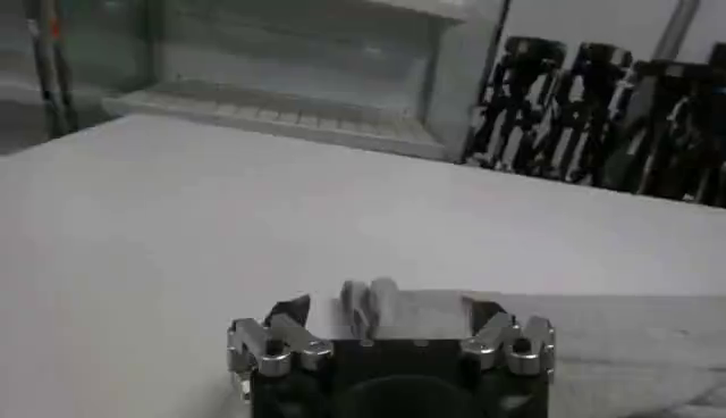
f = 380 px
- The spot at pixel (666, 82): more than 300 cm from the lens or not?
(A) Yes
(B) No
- B
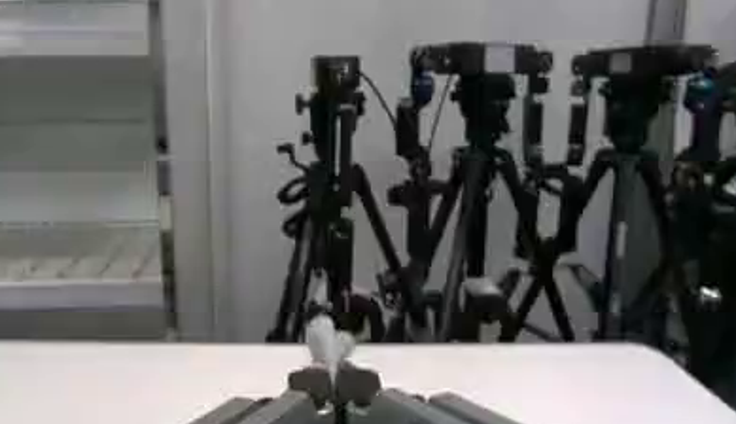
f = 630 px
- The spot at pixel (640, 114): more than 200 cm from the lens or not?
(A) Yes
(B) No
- B
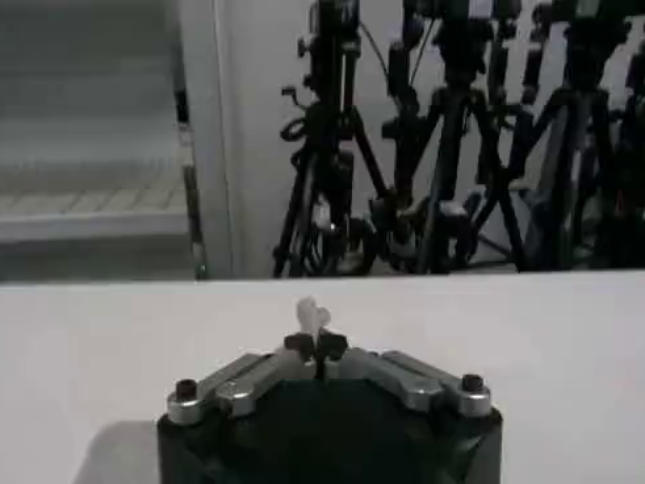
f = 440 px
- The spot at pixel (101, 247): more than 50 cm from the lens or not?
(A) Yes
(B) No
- A
